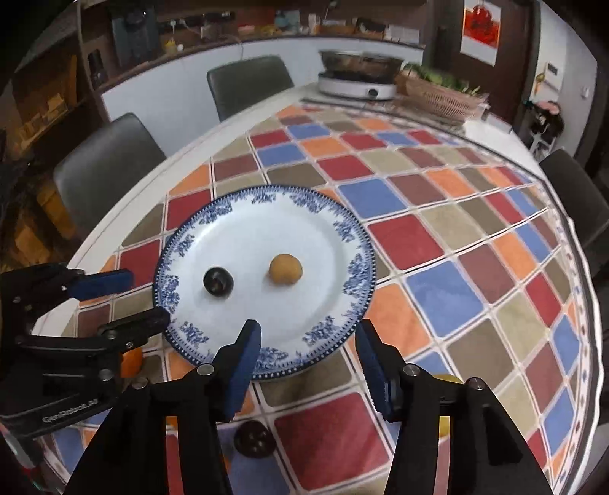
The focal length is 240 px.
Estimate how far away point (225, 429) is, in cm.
13.8
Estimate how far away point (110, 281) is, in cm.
13.0
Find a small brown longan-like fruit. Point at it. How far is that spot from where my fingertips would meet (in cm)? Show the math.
Where the fingertips would meet: pixel (309, 327), depth ≈ 12.9 cm
Small brown longan-like fruit: pixel (286, 269), depth ≈ 19.8 cm
Forward = object depth - fingertip depth = 19.8 - 12.9 = 6.9 cm
Right of the fingertips ≈ -1.9 cm
Down from the fingertips ≈ -3.1 cm
Total distance = √(forward² + right² + down²) = √(6.9² + (-1.9)² + (-3.1)²) = 7.8 cm
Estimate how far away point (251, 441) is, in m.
0.116
